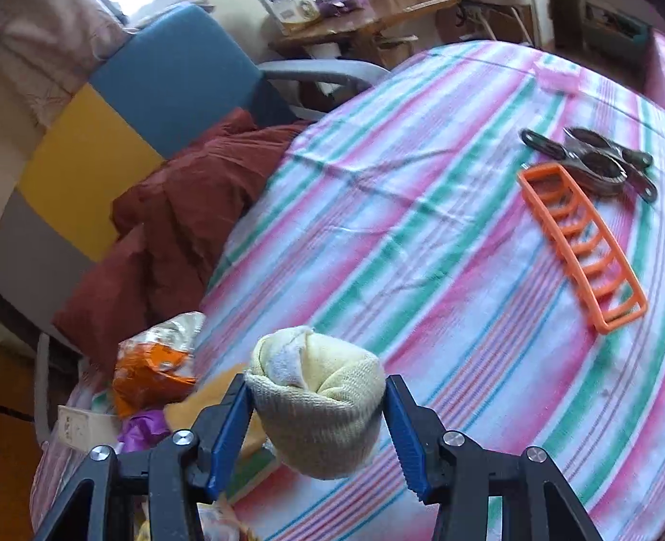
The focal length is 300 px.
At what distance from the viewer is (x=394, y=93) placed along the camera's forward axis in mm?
389

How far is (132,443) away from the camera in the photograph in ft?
0.554

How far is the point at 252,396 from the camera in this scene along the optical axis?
103 mm

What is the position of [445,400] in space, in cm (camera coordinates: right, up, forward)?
(7.9, -8.7, 17.8)

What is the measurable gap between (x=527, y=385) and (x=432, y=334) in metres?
0.083

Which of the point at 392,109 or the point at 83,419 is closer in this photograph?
the point at 83,419

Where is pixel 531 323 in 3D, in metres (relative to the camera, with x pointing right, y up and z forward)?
(0.148, -0.035, 0.179)

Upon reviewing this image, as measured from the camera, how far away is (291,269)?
0.287 metres

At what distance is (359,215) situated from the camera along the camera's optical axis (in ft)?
0.951

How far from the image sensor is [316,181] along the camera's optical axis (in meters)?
0.343

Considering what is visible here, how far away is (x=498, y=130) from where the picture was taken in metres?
0.279

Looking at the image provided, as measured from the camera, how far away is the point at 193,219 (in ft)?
1.009

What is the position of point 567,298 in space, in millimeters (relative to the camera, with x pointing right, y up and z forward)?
(184, -16, 175)

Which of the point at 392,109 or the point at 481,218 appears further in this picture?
the point at 392,109

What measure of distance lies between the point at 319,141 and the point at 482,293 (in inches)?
11.72

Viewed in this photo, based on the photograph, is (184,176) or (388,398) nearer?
(388,398)

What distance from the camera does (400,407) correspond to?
3.58 inches

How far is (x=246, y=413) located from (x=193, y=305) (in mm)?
241

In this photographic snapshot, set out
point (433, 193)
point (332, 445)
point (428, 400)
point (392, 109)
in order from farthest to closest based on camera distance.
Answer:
point (392, 109), point (433, 193), point (428, 400), point (332, 445)

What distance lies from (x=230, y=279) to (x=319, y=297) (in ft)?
0.388

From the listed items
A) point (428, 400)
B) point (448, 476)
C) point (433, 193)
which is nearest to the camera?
point (448, 476)

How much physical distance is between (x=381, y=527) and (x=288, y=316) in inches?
7.53

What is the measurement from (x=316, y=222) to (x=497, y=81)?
0.362 metres
